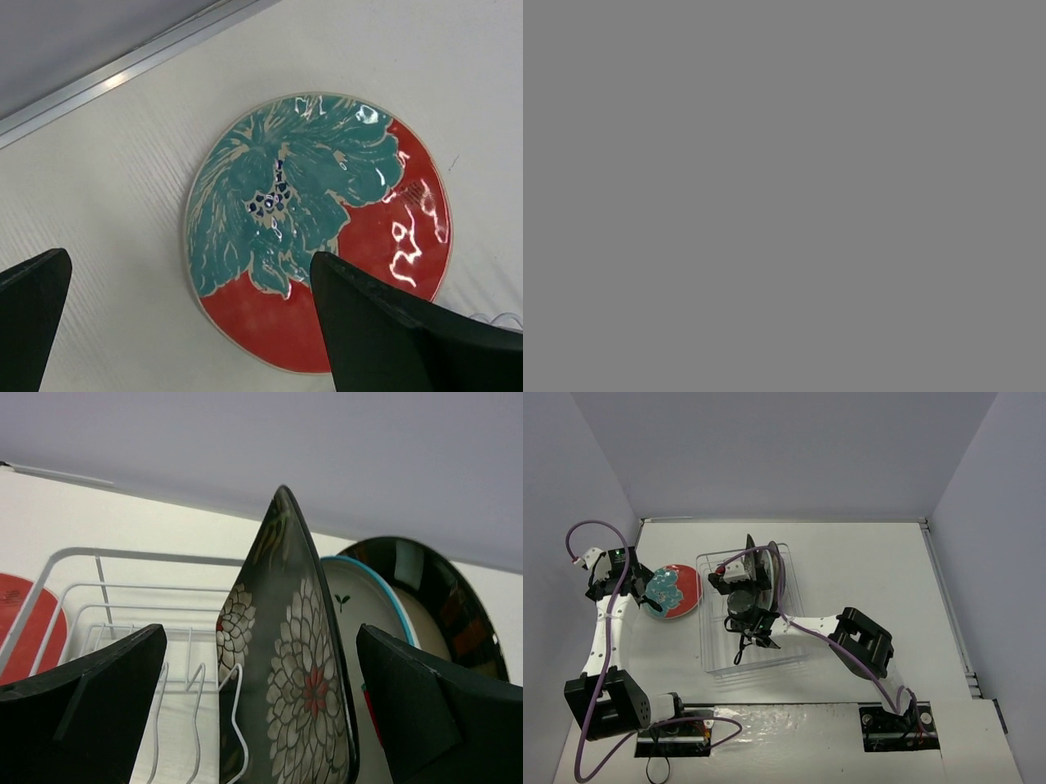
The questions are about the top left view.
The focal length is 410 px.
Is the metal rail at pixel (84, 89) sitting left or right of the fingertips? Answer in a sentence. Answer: Relative to the end effector, the metal rail at pixel (84, 89) falls on the left.
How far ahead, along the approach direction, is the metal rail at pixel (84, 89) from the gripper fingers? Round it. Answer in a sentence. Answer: Measured along the approach axis, the fingertips are short of the metal rail at pixel (84, 89) by 0.19 m.
